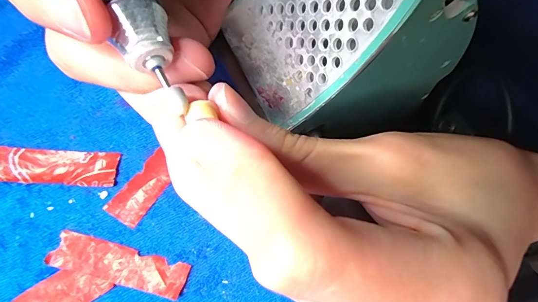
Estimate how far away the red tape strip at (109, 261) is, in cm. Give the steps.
Edge pixels: (55, 249), (184, 285)
Physical size ≈ 5.9 cm
Apparent size = sqrt((184 - 55)^2 + (285 - 249)^2) = 134 px
Focal length ≈ 330 px
Depth = focal length * physical size / apparent size = 330 * 5.9 / 134 = 14.5 cm
